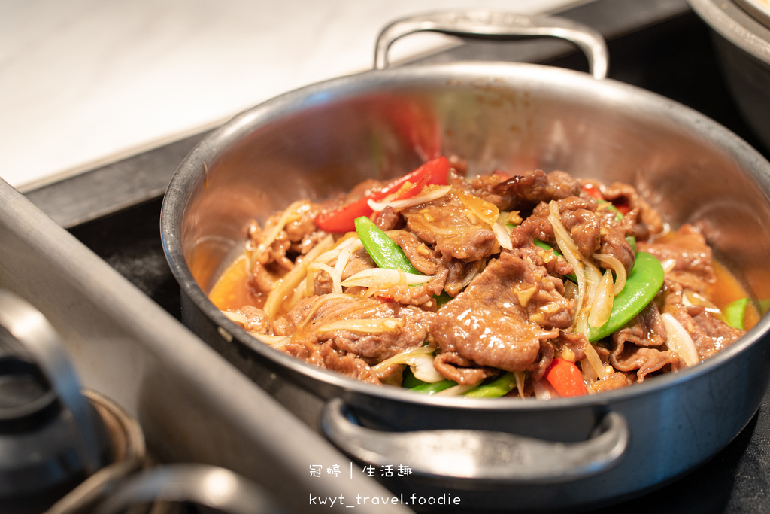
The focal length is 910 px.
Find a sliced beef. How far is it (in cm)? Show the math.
Pixel: (350, 339)
Opposite edges: (274, 323), (425, 331)
Size in the image = √((425 - 274)² + (331 - 323)²) = 151 px
True size ≈ 6.3 cm
Distance = focal length × true size / size in the image = 910 × 6.3 / 151 = 38.0 cm
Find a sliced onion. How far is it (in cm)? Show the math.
Pixel: (568, 252)
Opposite edges: (551, 200), (582, 308)
Size in the image = √((582 - 551)² + (308 - 200)²) = 112 px
True size ≈ 5.0 cm
Distance = focal length × true size / size in the image = 910 × 5.0 / 112 = 40.6 cm
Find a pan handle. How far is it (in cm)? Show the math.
Pixel: (477, 451)
Opposite edges: (329, 440), (618, 458)
Size in the image = √((618 - 329)² + (458 - 440)²) = 290 px
True size ≈ 9.3 cm
Distance = focal length × true size / size in the image = 910 × 9.3 / 290 = 29.2 cm
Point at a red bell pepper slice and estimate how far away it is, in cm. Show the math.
Pixel: (362, 205)
Opposite edges: (320, 228), (448, 163)
Size in the image = √((448 - 320)² + (228 - 163)²) = 144 px
True size ≈ 7.2 cm
Distance = focal length × true size / size in the image = 910 × 7.2 / 144 = 45.5 cm
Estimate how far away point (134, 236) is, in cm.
48.6
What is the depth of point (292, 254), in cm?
46.5
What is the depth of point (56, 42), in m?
0.59
